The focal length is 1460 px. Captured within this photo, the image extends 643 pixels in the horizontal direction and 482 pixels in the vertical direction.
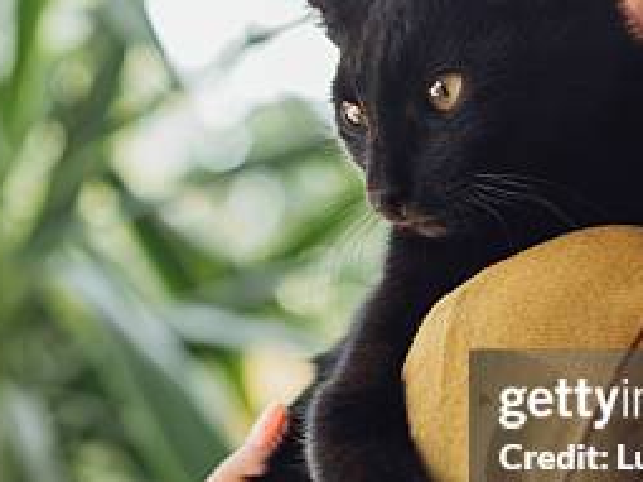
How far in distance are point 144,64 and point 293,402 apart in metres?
0.74

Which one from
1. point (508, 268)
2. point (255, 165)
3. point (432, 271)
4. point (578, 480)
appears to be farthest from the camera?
point (255, 165)

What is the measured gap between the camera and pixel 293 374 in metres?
1.38

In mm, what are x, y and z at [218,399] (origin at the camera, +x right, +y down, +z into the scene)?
(-99, 152, 1395)

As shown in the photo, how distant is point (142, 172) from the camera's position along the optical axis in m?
1.53

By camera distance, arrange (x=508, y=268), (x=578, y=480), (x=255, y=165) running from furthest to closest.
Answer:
1. (x=255, y=165)
2. (x=508, y=268)
3. (x=578, y=480)

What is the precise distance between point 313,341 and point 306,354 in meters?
0.03

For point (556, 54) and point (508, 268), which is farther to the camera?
point (556, 54)

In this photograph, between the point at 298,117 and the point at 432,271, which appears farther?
the point at 298,117

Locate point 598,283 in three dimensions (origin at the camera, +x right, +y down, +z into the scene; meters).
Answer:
(0.09, 0.01, 0.47)

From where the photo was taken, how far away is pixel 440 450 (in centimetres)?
47

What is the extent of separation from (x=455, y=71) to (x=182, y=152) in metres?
0.81

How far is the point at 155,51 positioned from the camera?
113 centimetres

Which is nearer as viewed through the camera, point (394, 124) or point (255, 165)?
point (394, 124)

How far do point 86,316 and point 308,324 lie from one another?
0.74ft

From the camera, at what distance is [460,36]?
26.4 inches

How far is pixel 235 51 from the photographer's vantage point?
1.22 meters

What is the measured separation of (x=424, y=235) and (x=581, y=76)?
102 mm

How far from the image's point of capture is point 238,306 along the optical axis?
1391mm

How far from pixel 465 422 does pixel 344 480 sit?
0.29 ft

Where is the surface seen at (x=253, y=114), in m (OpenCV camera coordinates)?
(-0.07, -0.12, 1.42)

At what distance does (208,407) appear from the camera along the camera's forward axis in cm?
115

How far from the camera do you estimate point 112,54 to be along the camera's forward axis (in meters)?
1.35
